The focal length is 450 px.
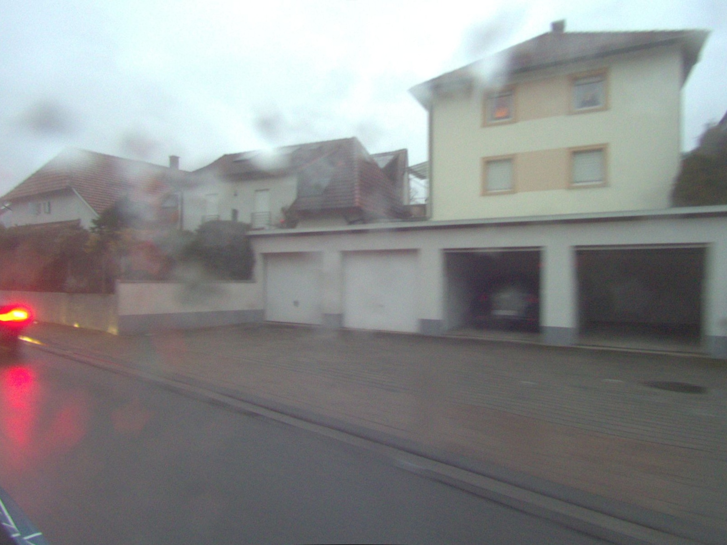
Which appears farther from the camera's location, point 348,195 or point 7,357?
point 348,195

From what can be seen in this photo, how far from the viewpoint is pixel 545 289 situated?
10.2m

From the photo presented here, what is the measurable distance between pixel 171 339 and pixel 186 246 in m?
2.61

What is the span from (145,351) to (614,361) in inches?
422

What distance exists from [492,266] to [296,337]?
24.8 ft

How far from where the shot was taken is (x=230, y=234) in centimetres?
1321

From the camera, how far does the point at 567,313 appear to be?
967cm

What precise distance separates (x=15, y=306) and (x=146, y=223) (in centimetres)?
816

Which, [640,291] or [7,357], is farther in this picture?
[640,291]

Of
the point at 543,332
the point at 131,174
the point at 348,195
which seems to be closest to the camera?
the point at 543,332

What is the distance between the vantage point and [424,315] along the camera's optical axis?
11.2 m

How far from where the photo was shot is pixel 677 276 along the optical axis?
13.7 meters

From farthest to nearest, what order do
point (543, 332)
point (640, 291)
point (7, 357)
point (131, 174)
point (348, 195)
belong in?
point (131, 174) → point (348, 195) → point (640, 291) → point (543, 332) → point (7, 357)

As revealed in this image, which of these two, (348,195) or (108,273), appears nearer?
(108,273)

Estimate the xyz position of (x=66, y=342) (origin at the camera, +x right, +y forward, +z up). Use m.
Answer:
(-7.03, 10.60, -1.62)

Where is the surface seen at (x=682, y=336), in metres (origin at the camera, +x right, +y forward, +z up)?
(8.03, 11.59, -1.57)

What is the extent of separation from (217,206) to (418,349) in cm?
1827

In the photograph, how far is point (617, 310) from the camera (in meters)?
14.4

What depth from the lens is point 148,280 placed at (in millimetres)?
11801

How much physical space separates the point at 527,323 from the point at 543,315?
3.64ft

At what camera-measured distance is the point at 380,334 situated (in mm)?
11927

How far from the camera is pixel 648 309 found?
1405cm

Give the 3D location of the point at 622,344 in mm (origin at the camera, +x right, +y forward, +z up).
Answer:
(5608, 9932, -1528)
